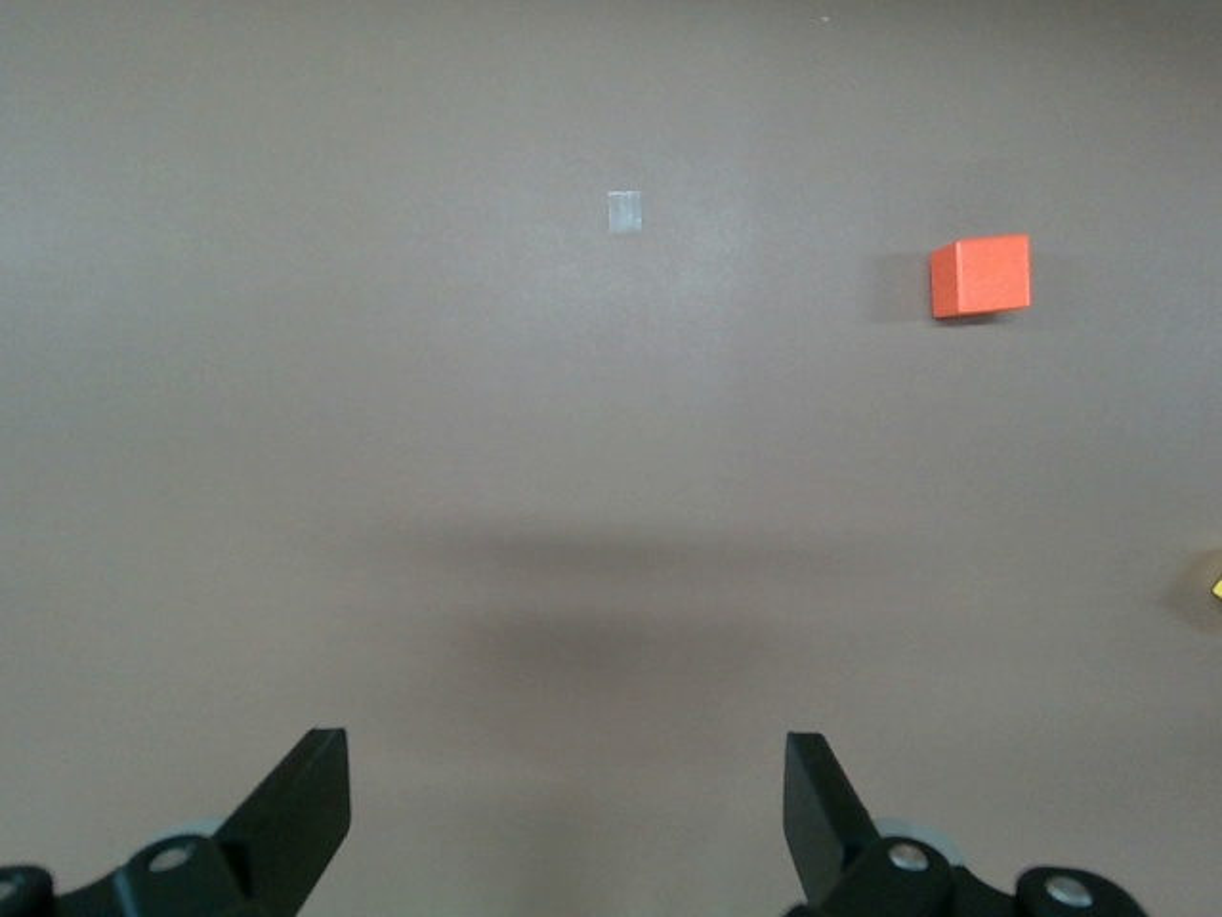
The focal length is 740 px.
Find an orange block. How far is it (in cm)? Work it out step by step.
Pixel: (978, 276)
Endpoints: (977, 240), (983, 312)
Span in pixels = sqrt((983 - 977)**2 + (312 - 240)**2) = 72 px
Real span ~ 4.9 cm
Depth = focal length * real span / span in pixels = 740 * 4.9 / 72 = 50.4 cm
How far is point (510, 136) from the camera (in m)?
0.55
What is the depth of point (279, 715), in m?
0.61
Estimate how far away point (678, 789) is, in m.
0.60
